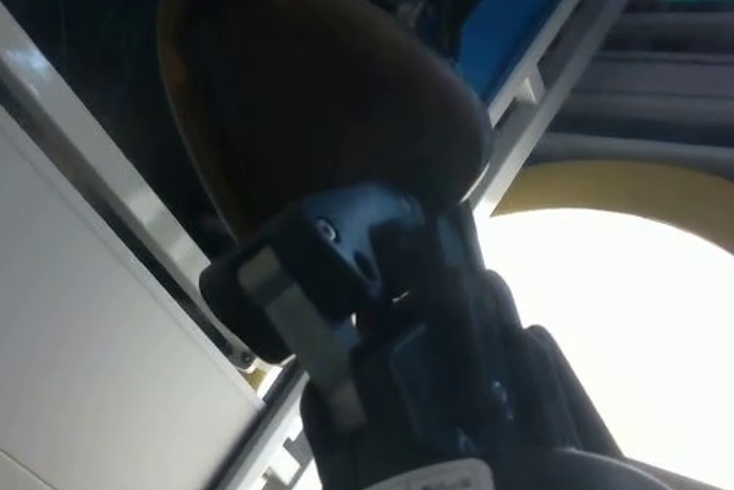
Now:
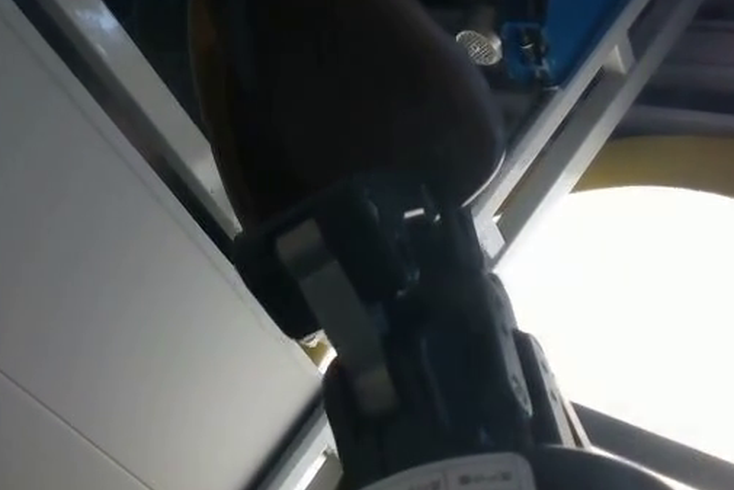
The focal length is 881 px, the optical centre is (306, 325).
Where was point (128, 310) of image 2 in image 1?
[66, 339]
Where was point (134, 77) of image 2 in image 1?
[65, 114]
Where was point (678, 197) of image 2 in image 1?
[590, 217]
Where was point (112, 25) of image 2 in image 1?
[43, 65]
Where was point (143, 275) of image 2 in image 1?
[80, 305]
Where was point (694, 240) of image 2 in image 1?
[606, 257]
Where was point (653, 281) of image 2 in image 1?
[571, 297]
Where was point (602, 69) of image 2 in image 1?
[515, 99]
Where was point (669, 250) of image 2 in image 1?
[584, 268]
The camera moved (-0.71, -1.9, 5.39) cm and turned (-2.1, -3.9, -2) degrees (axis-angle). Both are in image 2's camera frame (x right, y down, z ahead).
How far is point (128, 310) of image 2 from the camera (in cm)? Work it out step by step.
In image 1: (66, 339)
Lens distortion: small
Without the rotation = (66, 339) rotated by (2.1, 3.9, 2) degrees = (130, 300)
Disparity in y = 300 - 310 = -10 px
Pixels from centre = 300 - 325 = -25 px
Depth = (focal length * move down - pixels from centre * move ahead) / disparity = (881 * (-1.9) - (-25) * 5.39) / (-10) = (-1673.9 - (-134.75)) / (-10) = -1539.15 / (-10) = 153.9 cm
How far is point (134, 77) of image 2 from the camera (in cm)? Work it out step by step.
In image 1: (65, 114)
Lens distortion: small
Without the rotation = (65, 114) rotated by (2.1, 3.9, 2) degrees = (134, 76)
Disparity in y = 76 - 77 = -1 px, too small to triangulate
Estimated depth ~ 197.3 cm
